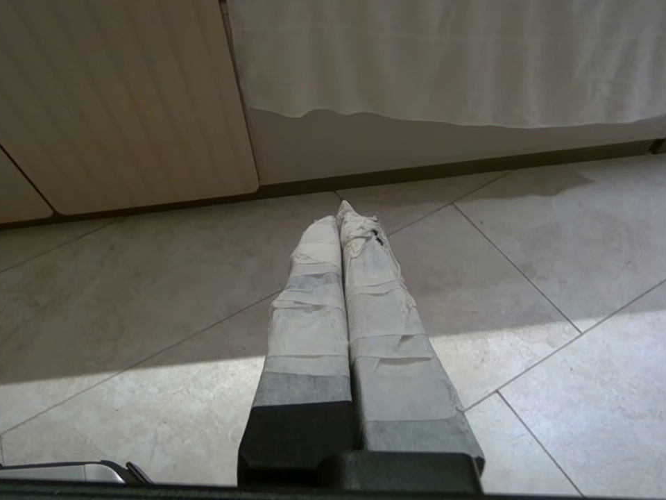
In camera coordinates, the point at 114,167 has a depth of 80.7 cm.
Seen from the camera, the point at 499,201 lies at a depth of 96.4 cm.
The point at 159,213 is farther from the camera than the point at 3,340 by 17.1 cm.
The distance separating the point at 71,457 and the point at 499,201 is roughly 92.5 cm.
The distance from the camera to the point at 486,269 comes out to 87.0 cm.
